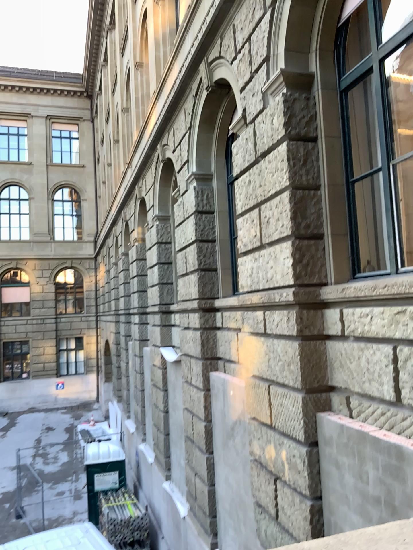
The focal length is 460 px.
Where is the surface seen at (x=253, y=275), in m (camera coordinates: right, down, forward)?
(0.52, 0.07, 4.98)

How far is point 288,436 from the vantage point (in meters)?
4.75

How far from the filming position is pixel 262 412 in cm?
493

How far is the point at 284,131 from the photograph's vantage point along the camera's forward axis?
4.76 meters

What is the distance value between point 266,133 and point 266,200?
0.72 m

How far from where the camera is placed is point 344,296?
4.25 metres

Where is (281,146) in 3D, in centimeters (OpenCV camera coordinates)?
(79, -128, 478)

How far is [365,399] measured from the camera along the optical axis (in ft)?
12.9

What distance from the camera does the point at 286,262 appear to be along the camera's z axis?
478 centimetres

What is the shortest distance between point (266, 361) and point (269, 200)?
1724 mm

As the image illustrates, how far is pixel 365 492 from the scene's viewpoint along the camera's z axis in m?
3.65

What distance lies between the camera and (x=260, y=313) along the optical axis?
16.2 ft

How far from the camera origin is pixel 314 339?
4539mm

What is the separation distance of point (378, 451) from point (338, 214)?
227 centimetres

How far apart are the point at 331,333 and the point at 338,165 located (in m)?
1.72

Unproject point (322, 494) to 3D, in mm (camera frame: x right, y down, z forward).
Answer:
(1109, 2134, 4344)
